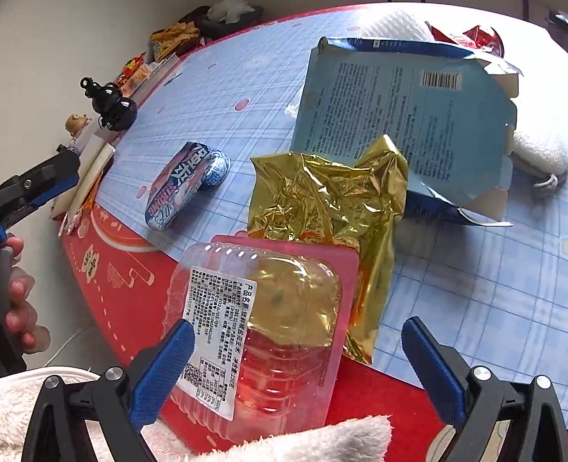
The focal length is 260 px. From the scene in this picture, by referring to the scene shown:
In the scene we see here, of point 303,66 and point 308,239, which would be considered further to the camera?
point 303,66

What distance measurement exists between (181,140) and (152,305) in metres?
0.269

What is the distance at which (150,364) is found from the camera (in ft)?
0.235

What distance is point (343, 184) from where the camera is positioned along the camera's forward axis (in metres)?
0.159

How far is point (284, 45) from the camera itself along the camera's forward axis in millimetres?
407

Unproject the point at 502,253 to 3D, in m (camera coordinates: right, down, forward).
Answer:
(0.147, 0.013, 0.127)

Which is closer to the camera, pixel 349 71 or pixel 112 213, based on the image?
pixel 349 71

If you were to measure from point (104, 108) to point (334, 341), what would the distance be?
0.791 meters

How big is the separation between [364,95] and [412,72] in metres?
0.042

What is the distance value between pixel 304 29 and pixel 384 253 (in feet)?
1.697

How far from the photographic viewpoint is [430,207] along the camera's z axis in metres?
0.143

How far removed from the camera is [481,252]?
0.135 m

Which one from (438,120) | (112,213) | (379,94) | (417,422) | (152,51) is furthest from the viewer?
(152,51)

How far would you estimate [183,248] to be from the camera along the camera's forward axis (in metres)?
0.264

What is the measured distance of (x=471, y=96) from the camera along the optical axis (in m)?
0.118

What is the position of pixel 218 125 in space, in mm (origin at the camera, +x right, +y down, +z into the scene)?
(-97, -154, 348)

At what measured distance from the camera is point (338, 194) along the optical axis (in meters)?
0.161

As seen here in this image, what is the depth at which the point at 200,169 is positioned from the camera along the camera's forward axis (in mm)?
274

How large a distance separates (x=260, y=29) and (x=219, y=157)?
0.535 meters

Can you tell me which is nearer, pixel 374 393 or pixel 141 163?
pixel 374 393

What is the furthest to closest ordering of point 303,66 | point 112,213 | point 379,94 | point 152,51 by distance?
1. point 152,51
2. point 112,213
3. point 303,66
4. point 379,94

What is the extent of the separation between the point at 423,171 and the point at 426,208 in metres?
0.024

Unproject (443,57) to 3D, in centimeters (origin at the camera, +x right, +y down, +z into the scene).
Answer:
(11.2, -12.9, 12.9)
